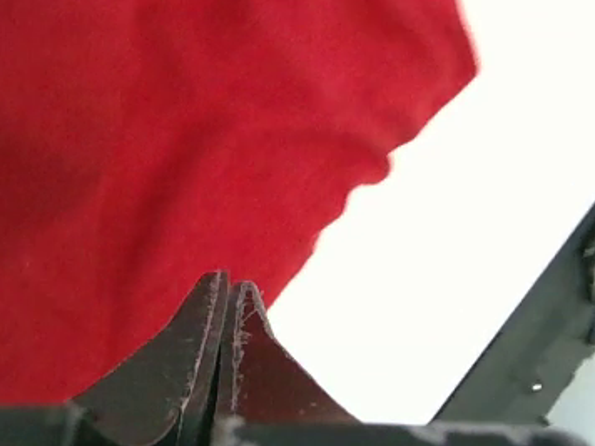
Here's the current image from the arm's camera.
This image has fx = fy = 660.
### Along the viewing direction, how far away is point x=398, y=278, in cm? Tell me briefly.
Looks like 34.5 cm.

### How much farther from the camera is point x=276, y=296 than point x=142, y=298, in cm? Tell me briefly.
About 5.3 cm further away.

### Depth estimate for point x=30, y=162, please. Report lengths in cm. Tell me briefly.
Close to 17.3 cm.

### Checking: how far is point x=294, y=96 from my camera right now, in cm? Tell me briefly.
I'd estimate 23.9 cm.

### How far away does point x=2, y=157 sit from the point where this was shot, in cm? Tell me briefly.
About 16.8 cm from the camera.

### How far is point x=577, y=246 from me, looking through this camera, in cm? Tell me briefly.
Depth: 48.4 cm.

### Could you work out the distance between point x=142, y=298 and point x=398, y=278, in cm? Tell me briefly.
Close to 16.4 cm.

